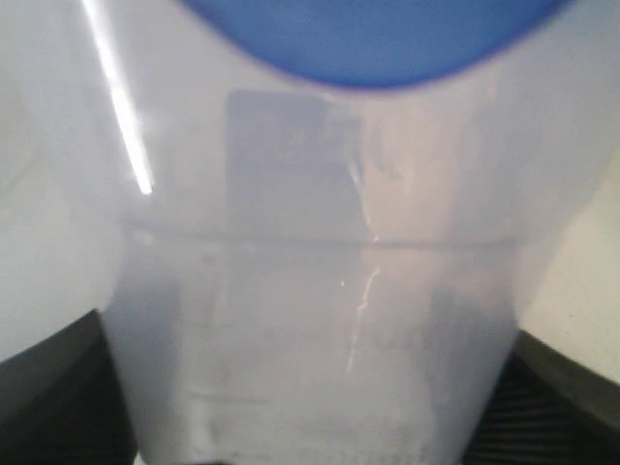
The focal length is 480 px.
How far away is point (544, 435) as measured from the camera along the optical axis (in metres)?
0.077

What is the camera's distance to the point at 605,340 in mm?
255

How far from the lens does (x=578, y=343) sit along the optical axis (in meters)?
0.281

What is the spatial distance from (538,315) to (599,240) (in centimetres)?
10.9

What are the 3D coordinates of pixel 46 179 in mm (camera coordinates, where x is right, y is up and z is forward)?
(-189, 22, 347)

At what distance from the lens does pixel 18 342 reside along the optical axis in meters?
0.352

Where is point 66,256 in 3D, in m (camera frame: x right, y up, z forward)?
(-0.179, -0.034, 0.356)

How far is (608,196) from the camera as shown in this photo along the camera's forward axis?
0.184 m

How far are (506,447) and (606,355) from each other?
220 millimetres

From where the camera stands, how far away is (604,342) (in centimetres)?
25.7

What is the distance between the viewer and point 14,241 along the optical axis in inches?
13.66

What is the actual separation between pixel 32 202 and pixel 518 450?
1.172ft

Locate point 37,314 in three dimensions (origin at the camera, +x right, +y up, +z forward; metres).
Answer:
(-0.199, -0.076, 0.354)

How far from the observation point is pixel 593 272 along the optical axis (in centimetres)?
22.4

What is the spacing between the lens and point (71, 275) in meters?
0.358

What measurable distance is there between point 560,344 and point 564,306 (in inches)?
1.92
